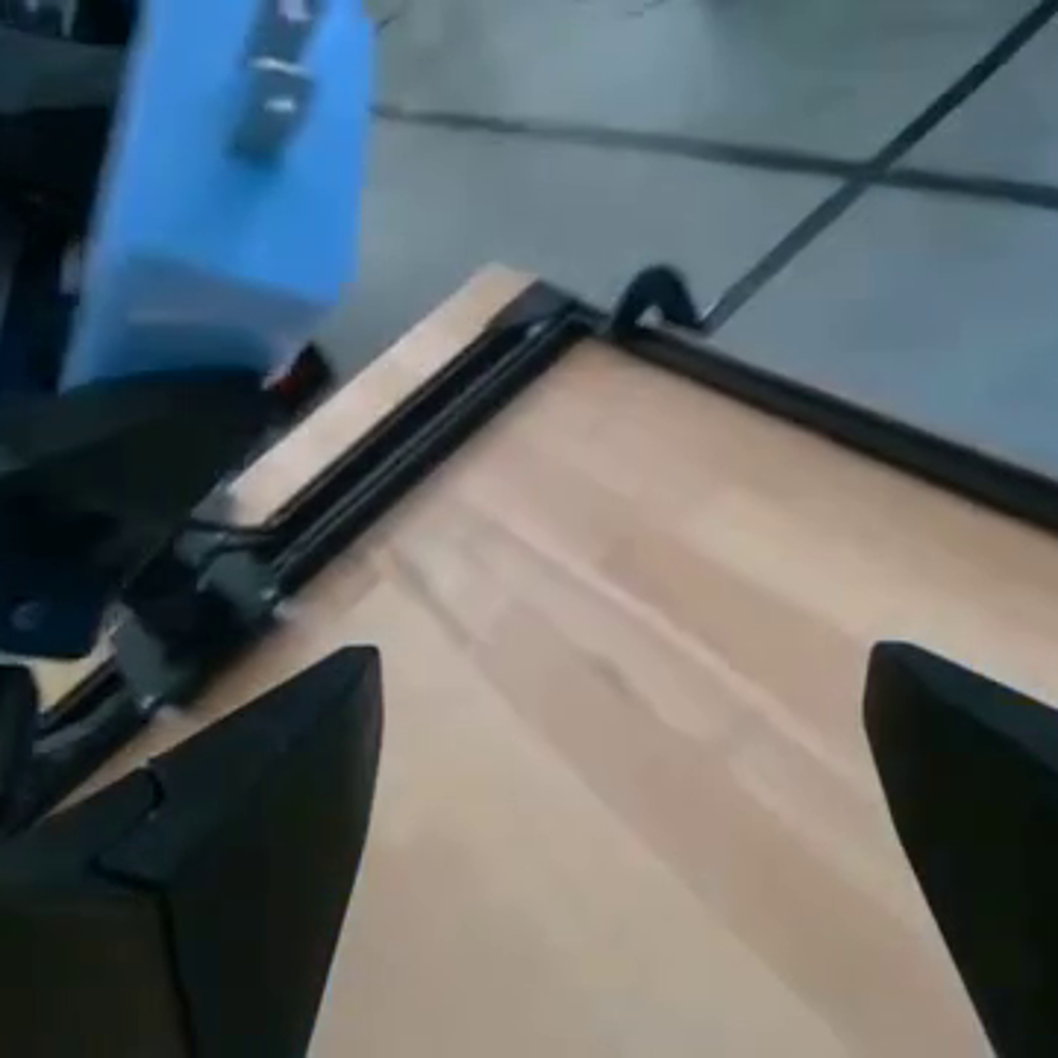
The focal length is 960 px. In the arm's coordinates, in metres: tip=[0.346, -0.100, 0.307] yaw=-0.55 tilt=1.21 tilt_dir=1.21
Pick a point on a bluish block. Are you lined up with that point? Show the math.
Bluish block: at (224, 148)
Going straight down, the gripper lands: below the picture
Error right in the picture ≈ -0.025 m
Error up in the picture ≈ 0.045 m
Picture right, in the arm's axes = (cos(yaw), sin(yaw)) = (cos(-0.55), sin(-0.55)) = (0.853, -0.523)
Picture up, in the arm's axes = (-sin(yaw), cos(yaw)) = (0.523, 0.853)
Move = error right * picture right + error up * picture up = -0.025 * (0.853, -0.523) + 0.045 * (0.523, 0.853) = (0.002, 0.051) m
New position = tip + move = (0.346, -0.100) + (0.002, 0.051) = (0.348, -0.049) m
Length of the move = sqrt(0.002^2 + 0.051^2) = 0.051 m
Lined up (within 0.02 m)? 0.051 >= 0.02, so no
